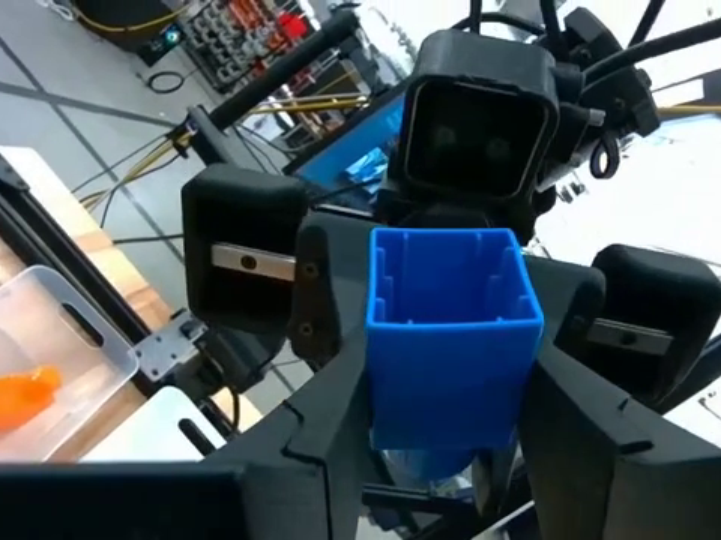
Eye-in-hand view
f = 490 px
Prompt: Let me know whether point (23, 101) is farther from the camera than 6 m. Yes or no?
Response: No.

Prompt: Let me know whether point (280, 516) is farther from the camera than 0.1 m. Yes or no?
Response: No.

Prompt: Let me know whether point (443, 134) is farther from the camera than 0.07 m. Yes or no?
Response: Yes.

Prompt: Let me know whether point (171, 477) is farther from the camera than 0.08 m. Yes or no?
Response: No.

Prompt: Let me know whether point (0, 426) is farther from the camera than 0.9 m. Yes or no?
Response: No.

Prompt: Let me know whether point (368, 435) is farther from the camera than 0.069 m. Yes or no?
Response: Yes.

